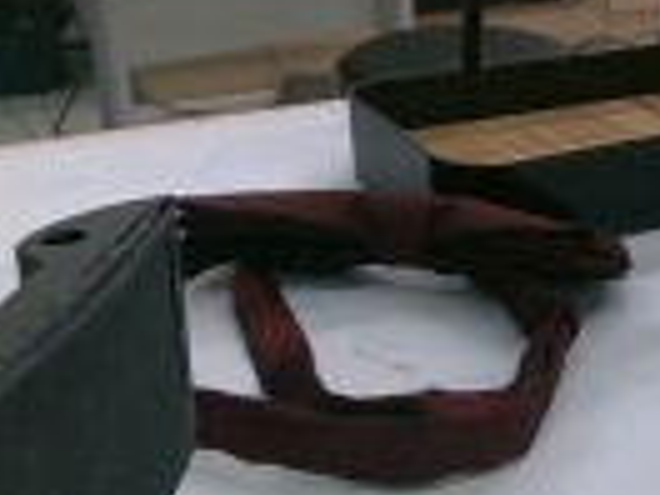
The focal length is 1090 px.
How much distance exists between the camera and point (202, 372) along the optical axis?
0.269 m

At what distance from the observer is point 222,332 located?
0.286m

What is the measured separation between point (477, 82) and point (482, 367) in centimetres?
16.5

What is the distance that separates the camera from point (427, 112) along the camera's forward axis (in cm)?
39.3

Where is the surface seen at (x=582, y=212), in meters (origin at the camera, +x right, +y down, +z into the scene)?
(0.075, -0.010, 0.314)

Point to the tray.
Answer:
(647,137)

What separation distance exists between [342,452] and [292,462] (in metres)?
0.010

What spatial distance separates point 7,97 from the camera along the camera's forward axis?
282.2 cm

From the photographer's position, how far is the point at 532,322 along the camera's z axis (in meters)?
0.268

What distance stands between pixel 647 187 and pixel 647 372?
3.31 inches

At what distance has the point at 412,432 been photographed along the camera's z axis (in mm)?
216

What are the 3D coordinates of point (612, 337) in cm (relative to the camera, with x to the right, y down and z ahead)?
(7.2, 2.3, 26.9)

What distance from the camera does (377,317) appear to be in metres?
0.287

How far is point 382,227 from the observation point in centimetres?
29.2
